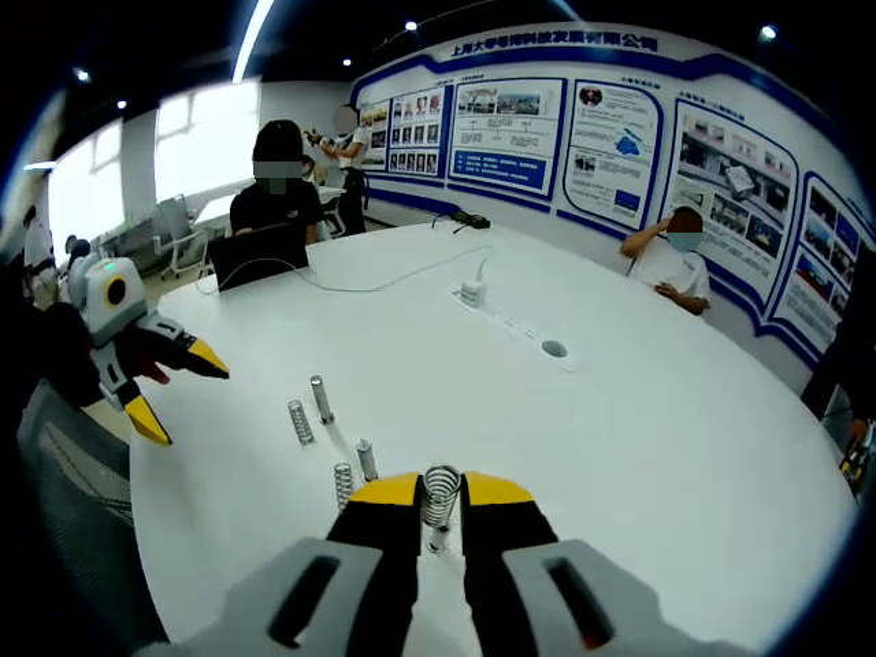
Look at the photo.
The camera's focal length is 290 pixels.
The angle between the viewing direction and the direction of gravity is 57°.
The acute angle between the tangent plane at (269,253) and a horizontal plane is 81°.
